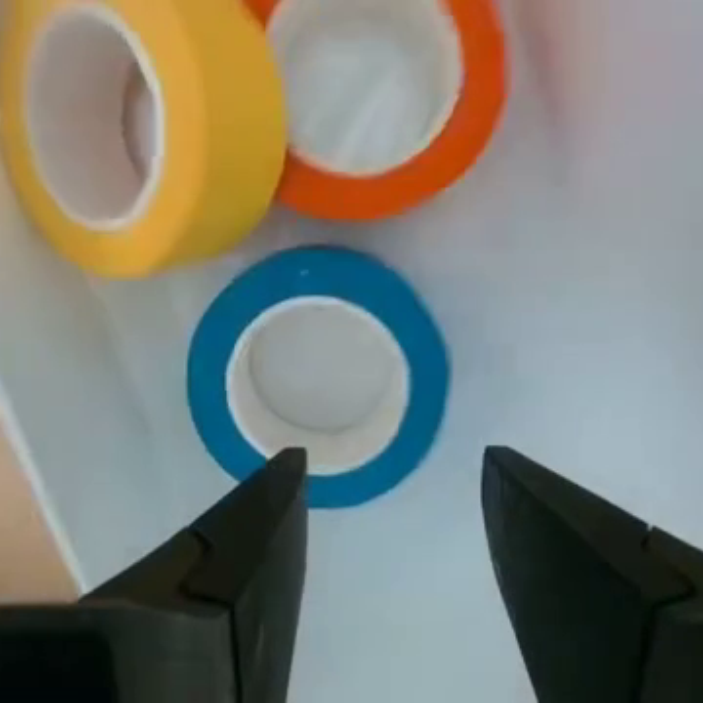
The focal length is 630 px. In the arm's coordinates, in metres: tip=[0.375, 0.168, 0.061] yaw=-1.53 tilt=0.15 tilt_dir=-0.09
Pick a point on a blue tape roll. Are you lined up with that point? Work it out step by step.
Blue tape roll: at (319, 375)
Where the gripper would land: (369, 391)
Offset right in the picture ~ -0.013 m
Offset up in the picture ~ 0.004 m
Picture right, in the arm's axes = (cos(yaw), sin(yaw)) = (cos(-1.53), sin(-1.53)) = (0.041, -0.999)
Picture up, in the arm's axes = (-sin(yaw), cos(yaw)) = (0.999, 0.041)
Move = offset right * picture right + offset up * picture up = -0.013 * (0.041, -0.999) + 0.004 * (0.999, 0.041) = (0.003, 0.013) m
New position = tip + move = (0.375, 0.168) + (0.003, 0.013) = (0.378, 0.181) m
Distance to move = sqrt(0.003**2 + 0.013**2) = 0.013 m
Lined up (within 0.02 m)? 0.013 < 0.02, so yes
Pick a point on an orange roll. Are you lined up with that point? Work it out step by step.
Orange roll: at (375, 98)
Where the gripper would land: (369, 391)
Offset right in the picture ~ 0.001 m
Offset up in the picture ~ 0.068 m
Picture right, in the arm's axes = (cos(yaw), sin(yaw)) = (cos(-1.53), sin(-1.53)) = (0.041, -0.999)
Picture up, in the arm's axes = (-sin(yaw), cos(yaw)) = (0.999, 0.041)
Move = offset right * picture right + offset up * picture up = 0.001 * (0.041, -0.999) + 0.068 * (0.999, 0.041) = (0.068, 0.002) m
New position = tip + move = (0.375, 0.168) + (0.068, 0.002) = (0.443, 0.170) m
Distance to move = sqrt(0.068**2 + 0.002**2) = 0.068 m
Lined up (within 0.02 m)? 0.068 >= 0.02, so no
